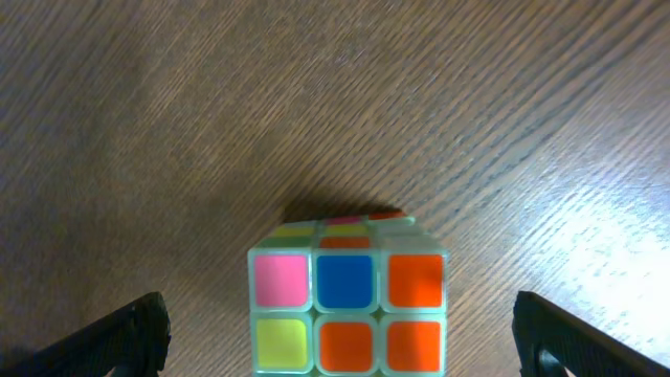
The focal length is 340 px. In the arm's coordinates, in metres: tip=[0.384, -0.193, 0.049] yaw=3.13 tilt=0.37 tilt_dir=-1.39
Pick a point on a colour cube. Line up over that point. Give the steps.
Colour cube: at (348, 272)
Where the gripper would land: (331, 311)
Offset right in the picture ≈ 0.005 m
Offset up in the picture ≈ 0.011 m
Picture right, in the arm's axes = (cos(yaw), sin(yaw)) = (cos(3.13), sin(3.13)) = (-1.000, 0.012)
Picture up, in the arm's axes = (-sin(yaw), cos(yaw)) = (-0.012, -1.000)
Move = offset right × picture right + offset up × picture up = 0.005 × (-1.000, 0.012) + 0.011 × (-0.012, -1.000) = (-0.005, -0.011) m
Goal = tip + move = (0.384, -0.193) + (-0.005, -0.011) = (0.379, -0.204) m
Length of the move = √((-0.005)² + (-0.011)²) = 0.012 m
Lined up to begin with (within 0.02 m)? 0.012 < 0.02, so yes
